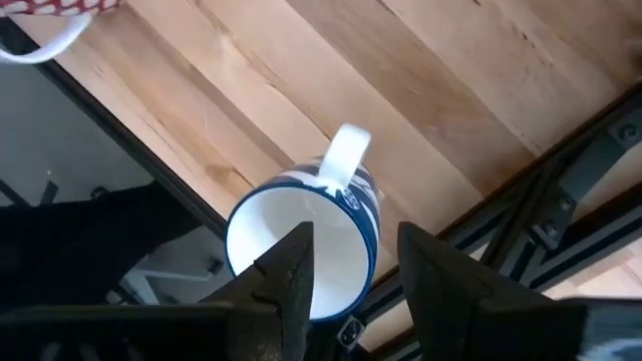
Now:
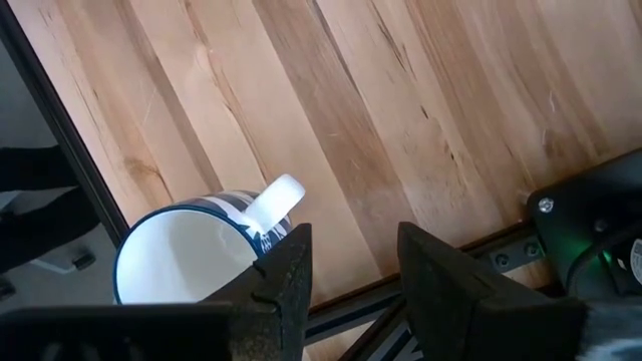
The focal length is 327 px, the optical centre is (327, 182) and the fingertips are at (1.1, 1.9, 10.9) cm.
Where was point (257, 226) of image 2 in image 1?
[335, 184]
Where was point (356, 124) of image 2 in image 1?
[402, 48]
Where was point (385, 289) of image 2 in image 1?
[489, 209]
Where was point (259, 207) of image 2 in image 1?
[329, 165]
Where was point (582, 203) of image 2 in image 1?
out of view
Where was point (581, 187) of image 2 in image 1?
out of view
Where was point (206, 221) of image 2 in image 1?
[289, 195]
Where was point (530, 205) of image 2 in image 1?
out of view
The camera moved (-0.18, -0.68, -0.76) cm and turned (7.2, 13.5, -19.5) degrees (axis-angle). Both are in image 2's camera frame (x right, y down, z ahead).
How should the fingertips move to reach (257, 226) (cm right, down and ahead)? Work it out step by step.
In image 1: (335, 184)
Lens distortion: small
With the camera's turn undone = (335, 184) rotated by (-7.2, -13.5, 19.5) degrees = (250, 215)
Disparity in y = 215 - 226 = -11 px
Pixels from centre = 215 - 182 = 33 px
Depth = (focal length * move down - pixels from centre * move ahead) / disparity = (327 * (-0.68) - 33 * (-0.76)) / (-11) = (-222.36 - (-25.08)) / (-11) = -197.28 / (-11) = 17.9 cm
Right of the camera = (x - centre x) * depth / focal length = (257 - 327) * 17.9 / 327 = -3.8 cm
Down from the camera = (y - centre y) * depth / focal length = (226 - 182) * 17.9 / 327 = 2.4 cm
Offset = (right, down, depth) - fingertips = (-3.8, 2.4, 17.9) - (1.1, 1.9, 10.9) = (-4.9, 0.5, 7.0) cm
Between the fingers? no
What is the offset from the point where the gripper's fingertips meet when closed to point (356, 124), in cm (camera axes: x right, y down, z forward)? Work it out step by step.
In image 1: (402, 48)
Lens distortion: small, but there's too little parallax to triangulate reliably
Depth by eye: about 25.1 cm
Right of the camera = (x - centre x) * depth / focal length = (356 - 327) * 25.1 / 327 = 2.2 cm
Down from the camera = (y - centre y) * depth / focal length = (124 - 182) * 25.1 / 327 = -4.5 cm
Offset = (right, down, depth) - fingertips = (2.2, -4.5, 25.1) - (1.1, 1.9, 10.9) = (1.1, -6.4, 14.2) cm
Between the fingers? no
